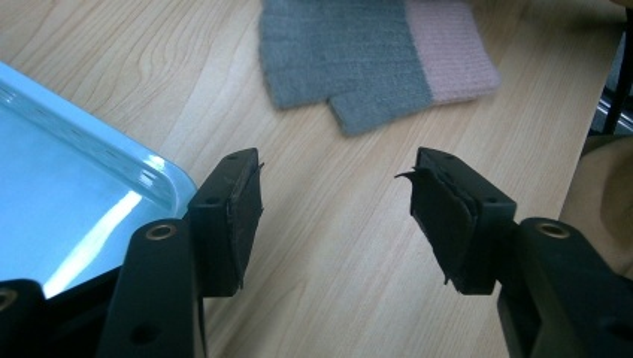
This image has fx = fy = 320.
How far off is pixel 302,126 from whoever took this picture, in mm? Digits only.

204

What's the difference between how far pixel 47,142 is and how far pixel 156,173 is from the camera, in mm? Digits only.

72

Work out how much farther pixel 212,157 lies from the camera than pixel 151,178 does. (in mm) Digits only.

77

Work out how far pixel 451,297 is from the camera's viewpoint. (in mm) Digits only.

186

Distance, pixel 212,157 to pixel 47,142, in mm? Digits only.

89

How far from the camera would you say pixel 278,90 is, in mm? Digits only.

209

